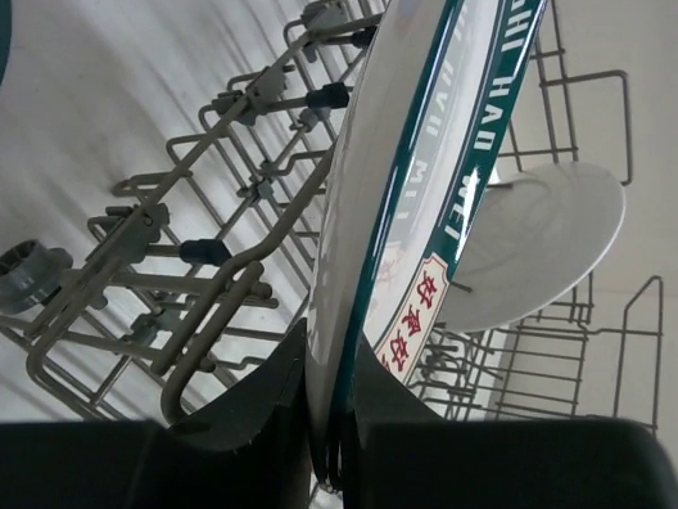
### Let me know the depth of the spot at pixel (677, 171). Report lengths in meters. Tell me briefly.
It's 0.679 metres away.

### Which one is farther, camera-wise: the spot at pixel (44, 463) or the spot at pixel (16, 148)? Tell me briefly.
That would be the spot at pixel (16, 148).

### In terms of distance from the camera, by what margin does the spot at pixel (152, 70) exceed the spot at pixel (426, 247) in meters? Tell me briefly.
The spot at pixel (152, 70) is farther by 0.062 metres.

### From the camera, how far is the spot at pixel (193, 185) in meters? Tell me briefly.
Looks like 0.300 metres.

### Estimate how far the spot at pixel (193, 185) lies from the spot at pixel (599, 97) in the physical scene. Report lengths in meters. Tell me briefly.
My estimate is 0.566 metres.

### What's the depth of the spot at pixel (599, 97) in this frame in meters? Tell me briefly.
Maybe 0.644 metres.

